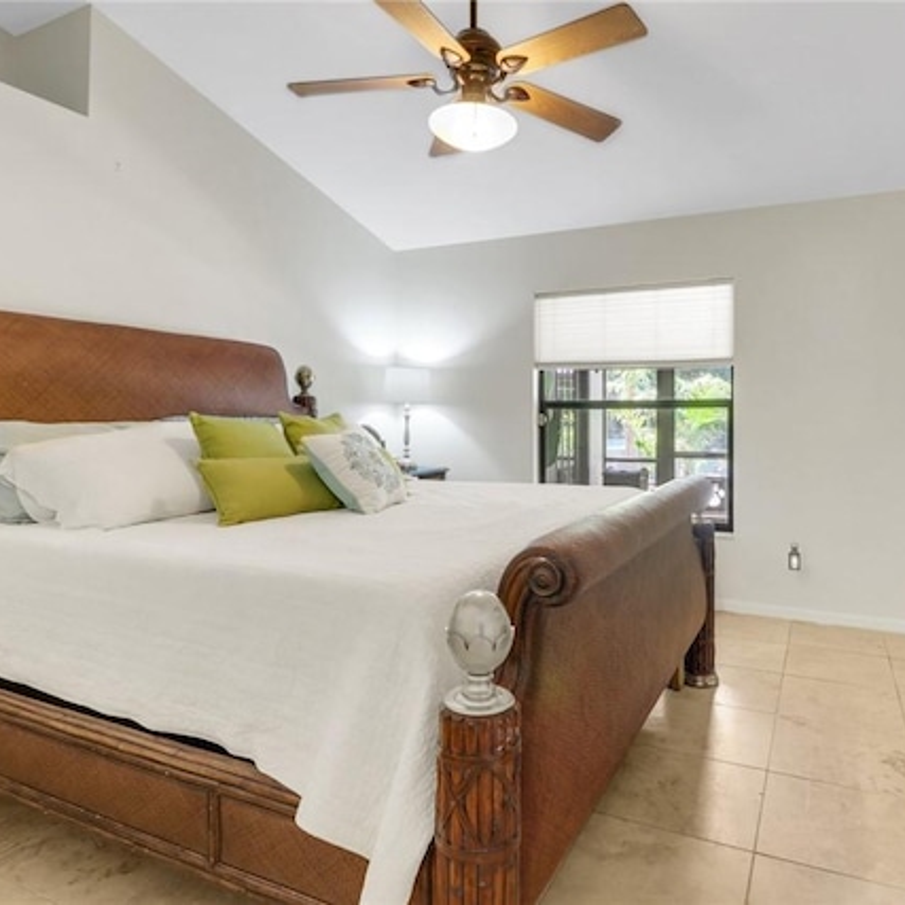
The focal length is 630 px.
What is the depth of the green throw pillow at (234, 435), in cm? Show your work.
Opposite edges: (194, 435), (287, 441)
Physical size ≈ 33.9 cm
Size in pixels = √((287 − 194)² + (441 − 435)²) = 93 px
Depth = focal length × physical size / size in pixels = 630 × 33.9 / 93 = 229.6 cm
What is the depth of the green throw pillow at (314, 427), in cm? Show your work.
Opposite edges: (281, 426), (346, 426)
Physical size ≈ 26.7 cm
Size in pixels = 346 − 281 = 65 px
Depth = focal length × physical size / size in pixels = 630 × 26.7 / 65 = 258.8 cm
